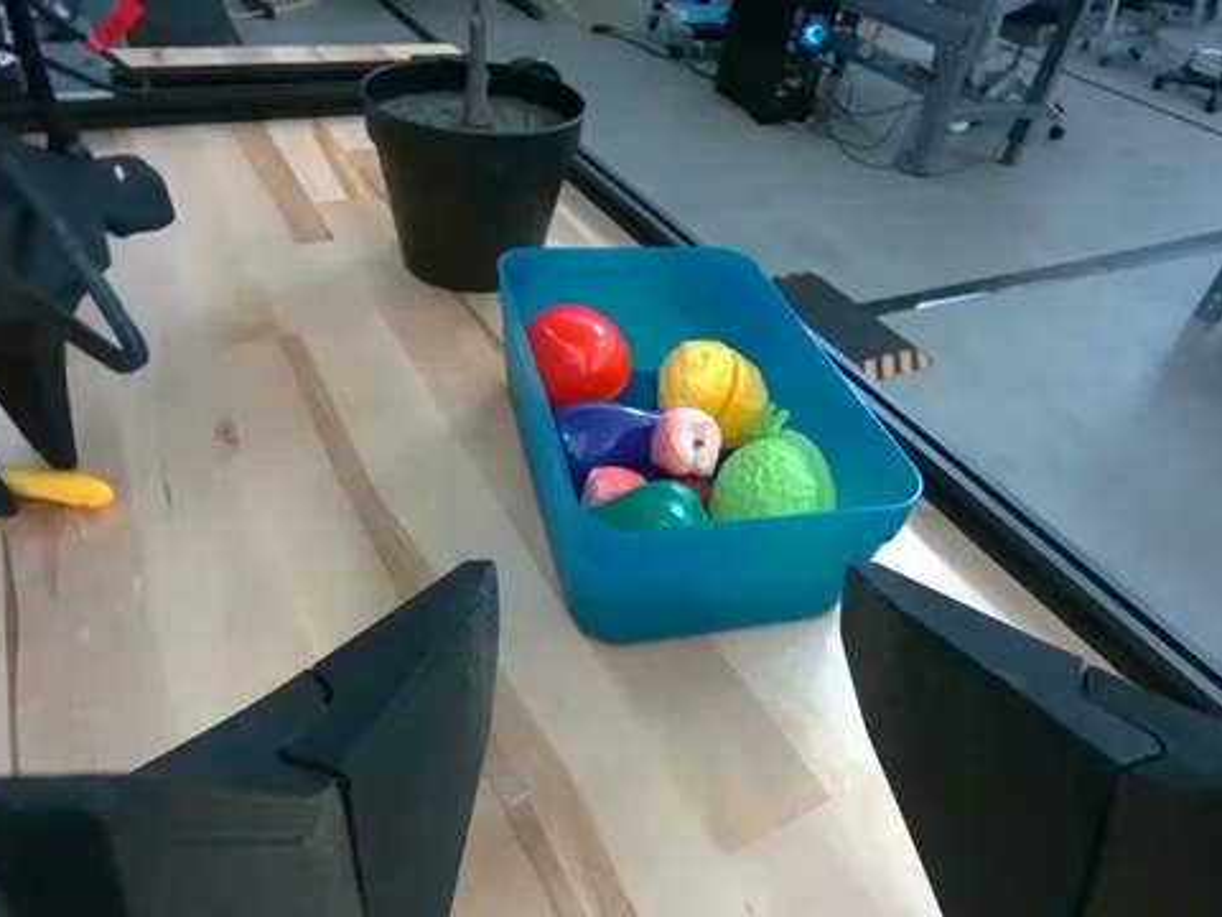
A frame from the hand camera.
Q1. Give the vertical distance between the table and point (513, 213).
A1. approx. 0.052 m

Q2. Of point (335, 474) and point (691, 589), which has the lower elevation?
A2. point (335, 474)

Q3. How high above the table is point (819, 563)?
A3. approx. 0.041 m

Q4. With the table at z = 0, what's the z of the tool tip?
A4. approx. 0.163 m

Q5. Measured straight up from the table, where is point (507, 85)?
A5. approx. 0.089 m

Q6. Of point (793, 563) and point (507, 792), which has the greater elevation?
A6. point (793, 563)

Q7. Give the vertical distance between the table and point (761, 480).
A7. approx. 0.044 m

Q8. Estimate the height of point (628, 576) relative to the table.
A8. approx. 0.041 m

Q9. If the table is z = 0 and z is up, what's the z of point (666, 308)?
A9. approx. 0.038 m

